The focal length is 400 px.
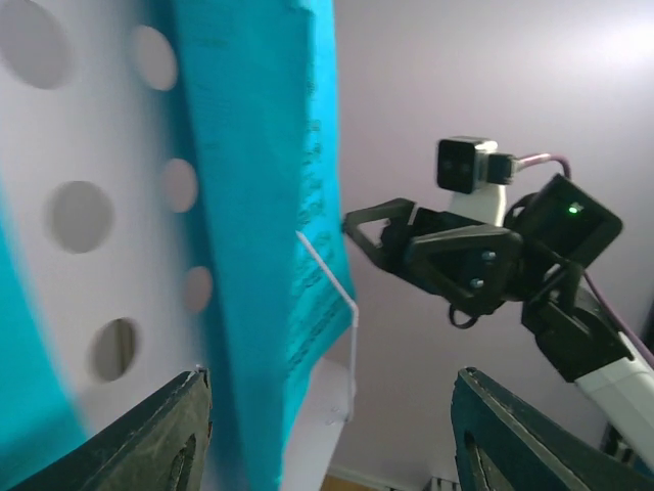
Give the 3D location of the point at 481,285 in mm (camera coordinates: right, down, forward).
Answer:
(110, 25, 280)

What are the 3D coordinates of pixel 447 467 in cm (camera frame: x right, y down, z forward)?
(24.7, 44.4, 80.9)

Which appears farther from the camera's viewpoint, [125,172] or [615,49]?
[615,49]

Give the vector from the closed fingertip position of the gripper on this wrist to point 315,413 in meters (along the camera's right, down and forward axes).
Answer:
(-0.008, 0.086, 0.199)

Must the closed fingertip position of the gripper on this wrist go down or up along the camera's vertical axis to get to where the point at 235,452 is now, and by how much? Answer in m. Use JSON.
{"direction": "down", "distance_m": 0.068}

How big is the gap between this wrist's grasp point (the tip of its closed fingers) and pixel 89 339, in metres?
0.074

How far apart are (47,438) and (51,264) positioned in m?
0.045

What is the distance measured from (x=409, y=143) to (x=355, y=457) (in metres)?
0.644

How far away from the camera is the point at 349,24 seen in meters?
0.641

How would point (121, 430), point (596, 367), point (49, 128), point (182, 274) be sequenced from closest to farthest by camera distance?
point (121, 430)
point (49, 128)
point (182, 274)
point (596, 367)

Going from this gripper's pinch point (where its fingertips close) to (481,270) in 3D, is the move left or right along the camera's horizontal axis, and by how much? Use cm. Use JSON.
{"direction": "right", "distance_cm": 10.9}

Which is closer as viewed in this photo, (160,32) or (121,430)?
(121,430)

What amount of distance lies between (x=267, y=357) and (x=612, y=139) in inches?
27.36

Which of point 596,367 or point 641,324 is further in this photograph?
point 641,324

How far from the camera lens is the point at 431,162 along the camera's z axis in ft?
2.221

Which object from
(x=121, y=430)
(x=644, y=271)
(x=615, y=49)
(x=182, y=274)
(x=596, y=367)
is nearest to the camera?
(x=121, y=430)

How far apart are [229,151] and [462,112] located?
602 mm

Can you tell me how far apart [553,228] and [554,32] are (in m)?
0.432

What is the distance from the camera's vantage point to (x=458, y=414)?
0.310ft

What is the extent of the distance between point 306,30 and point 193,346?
0.414 ft

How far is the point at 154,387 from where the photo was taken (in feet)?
0.481

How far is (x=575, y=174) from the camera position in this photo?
25.32 inches

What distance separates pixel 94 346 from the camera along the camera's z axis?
0.119 meters

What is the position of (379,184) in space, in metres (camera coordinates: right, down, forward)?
(0.094, -0.113, 0.701)

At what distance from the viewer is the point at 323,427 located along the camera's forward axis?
0.283 meters

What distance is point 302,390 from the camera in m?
0.294

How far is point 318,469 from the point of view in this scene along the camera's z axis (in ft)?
0.824
